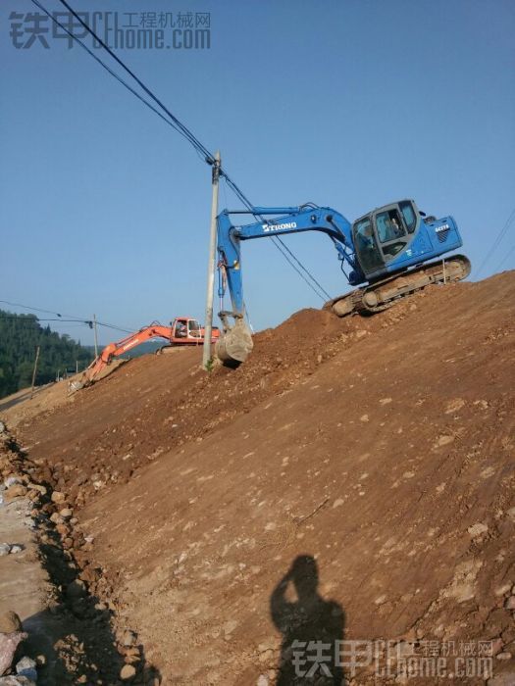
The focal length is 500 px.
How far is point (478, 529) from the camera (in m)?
3.898
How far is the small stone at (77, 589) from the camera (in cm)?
545.3
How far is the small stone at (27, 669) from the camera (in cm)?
351.2
